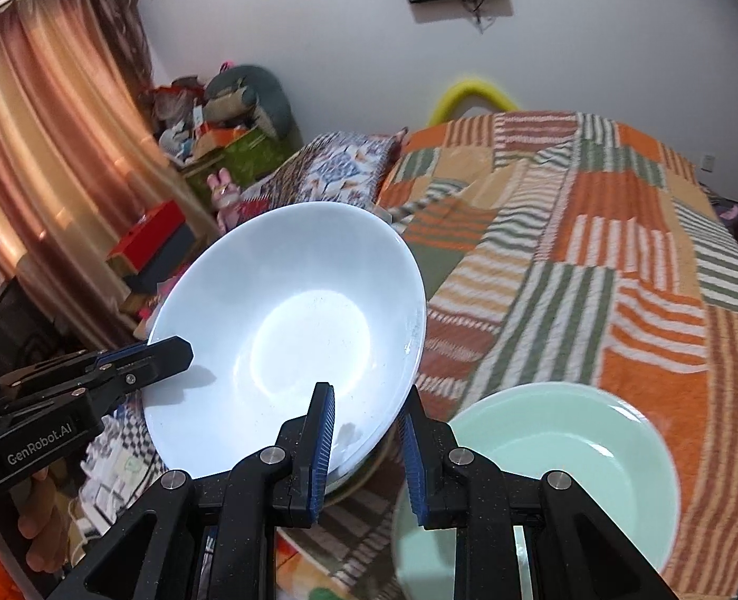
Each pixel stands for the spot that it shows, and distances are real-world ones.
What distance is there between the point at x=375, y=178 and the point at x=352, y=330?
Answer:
~62.7 cm
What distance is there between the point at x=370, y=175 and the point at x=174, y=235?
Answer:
~66.3 cm
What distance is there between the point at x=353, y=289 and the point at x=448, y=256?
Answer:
~26.1 cm
